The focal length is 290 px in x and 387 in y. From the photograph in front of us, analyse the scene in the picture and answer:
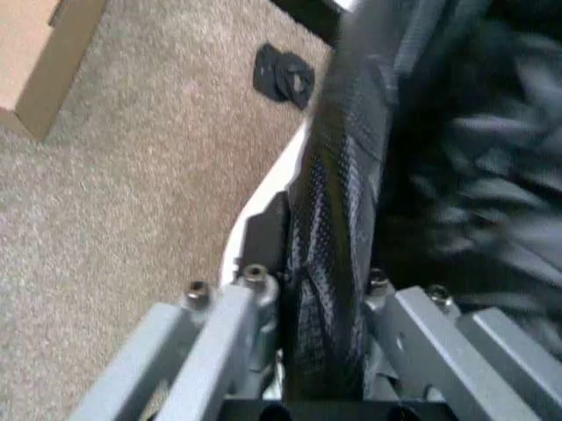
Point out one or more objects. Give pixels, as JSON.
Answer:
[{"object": "trash bin", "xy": [263, 198]}]

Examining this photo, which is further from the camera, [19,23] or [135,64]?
[135,64]

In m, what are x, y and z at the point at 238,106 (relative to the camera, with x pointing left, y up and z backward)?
(0.053, 0.103, -0.366)

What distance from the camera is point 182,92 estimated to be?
1.111ft

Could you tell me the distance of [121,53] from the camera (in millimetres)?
317

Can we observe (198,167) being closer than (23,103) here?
No

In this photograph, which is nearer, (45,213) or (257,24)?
(45,213)

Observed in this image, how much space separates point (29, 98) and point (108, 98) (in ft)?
0.242

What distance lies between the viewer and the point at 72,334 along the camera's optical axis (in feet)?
0.877

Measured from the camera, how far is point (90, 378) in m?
0.270

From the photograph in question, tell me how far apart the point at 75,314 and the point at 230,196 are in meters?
0.179

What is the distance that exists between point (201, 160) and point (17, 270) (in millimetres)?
188

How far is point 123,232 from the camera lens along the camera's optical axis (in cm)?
29.5

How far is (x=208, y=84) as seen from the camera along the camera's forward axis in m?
0.353

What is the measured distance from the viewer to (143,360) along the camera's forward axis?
0.223 feet

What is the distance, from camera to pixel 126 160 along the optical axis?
0.998 ft

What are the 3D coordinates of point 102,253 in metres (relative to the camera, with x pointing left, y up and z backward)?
(0.179, -0.031, -0.285)

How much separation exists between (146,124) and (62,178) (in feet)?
0.295
